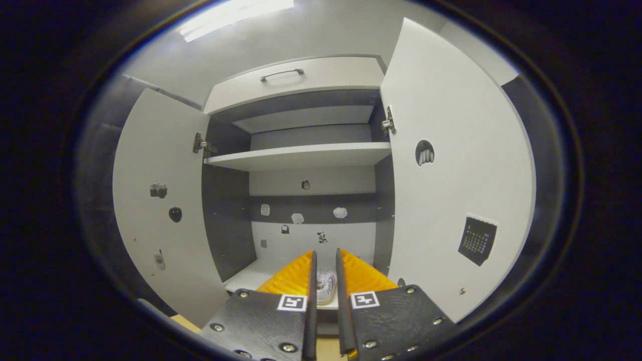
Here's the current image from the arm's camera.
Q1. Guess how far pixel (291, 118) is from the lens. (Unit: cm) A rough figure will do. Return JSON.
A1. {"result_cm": 50}

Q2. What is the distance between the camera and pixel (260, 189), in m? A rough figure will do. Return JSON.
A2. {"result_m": 0.62}

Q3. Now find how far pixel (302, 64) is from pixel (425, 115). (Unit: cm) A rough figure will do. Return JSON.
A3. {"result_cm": 37}

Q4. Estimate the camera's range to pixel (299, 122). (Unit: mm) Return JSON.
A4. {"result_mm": 546}

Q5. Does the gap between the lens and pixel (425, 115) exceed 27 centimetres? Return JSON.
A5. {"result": false}

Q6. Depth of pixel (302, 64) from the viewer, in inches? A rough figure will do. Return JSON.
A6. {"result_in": 13}

